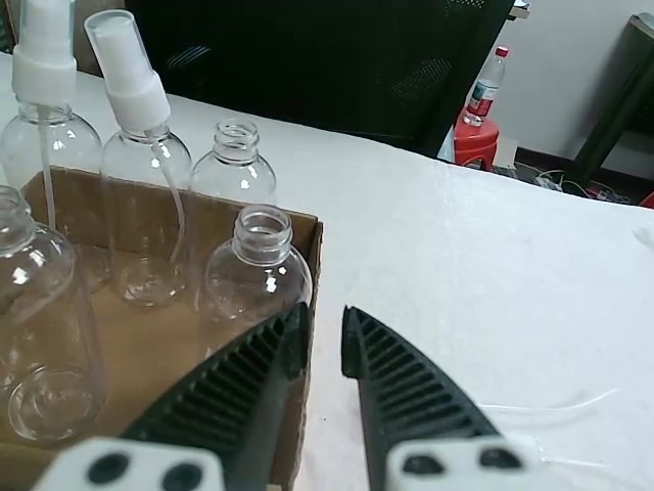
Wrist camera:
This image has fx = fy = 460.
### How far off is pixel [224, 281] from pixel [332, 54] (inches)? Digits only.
18.1

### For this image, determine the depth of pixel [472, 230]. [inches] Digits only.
14.8

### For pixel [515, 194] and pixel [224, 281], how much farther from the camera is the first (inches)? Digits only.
11.0

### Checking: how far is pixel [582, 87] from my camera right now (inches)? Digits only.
81.3

